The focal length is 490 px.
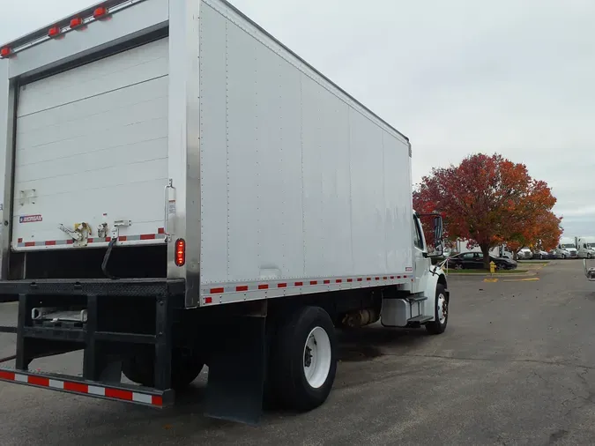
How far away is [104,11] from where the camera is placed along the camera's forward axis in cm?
437

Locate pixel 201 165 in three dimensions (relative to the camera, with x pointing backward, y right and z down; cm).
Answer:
(-387, -76, -46)

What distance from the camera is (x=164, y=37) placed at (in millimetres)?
4203

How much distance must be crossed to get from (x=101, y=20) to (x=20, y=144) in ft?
5.50

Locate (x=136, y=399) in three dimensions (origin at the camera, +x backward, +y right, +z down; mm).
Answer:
(-3646, -1209, 1325)

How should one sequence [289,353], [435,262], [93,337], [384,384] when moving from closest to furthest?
[93,337]
[289,353]
[384,384]
[435,262]

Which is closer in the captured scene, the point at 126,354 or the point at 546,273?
the point at 126,354

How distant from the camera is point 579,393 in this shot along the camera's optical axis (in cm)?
559

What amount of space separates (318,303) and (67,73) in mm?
3715

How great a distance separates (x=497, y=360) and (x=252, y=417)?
15.0 ft

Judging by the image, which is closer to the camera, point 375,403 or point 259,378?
point 259,378

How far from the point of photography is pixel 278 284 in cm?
477

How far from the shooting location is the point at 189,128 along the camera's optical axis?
12.4 ft

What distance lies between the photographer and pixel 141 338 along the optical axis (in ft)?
12.3

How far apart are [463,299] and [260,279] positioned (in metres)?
13.9

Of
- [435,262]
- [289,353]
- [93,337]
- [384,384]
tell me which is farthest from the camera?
[435,262]

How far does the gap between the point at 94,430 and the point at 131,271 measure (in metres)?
1.56

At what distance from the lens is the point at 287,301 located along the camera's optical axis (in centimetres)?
521

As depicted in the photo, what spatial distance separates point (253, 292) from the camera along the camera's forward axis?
437cm

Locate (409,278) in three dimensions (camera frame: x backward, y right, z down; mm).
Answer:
(-8453, 1946, 973)

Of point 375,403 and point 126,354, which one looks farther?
point 375,403

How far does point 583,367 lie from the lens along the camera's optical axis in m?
6.80

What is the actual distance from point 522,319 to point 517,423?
7.62m
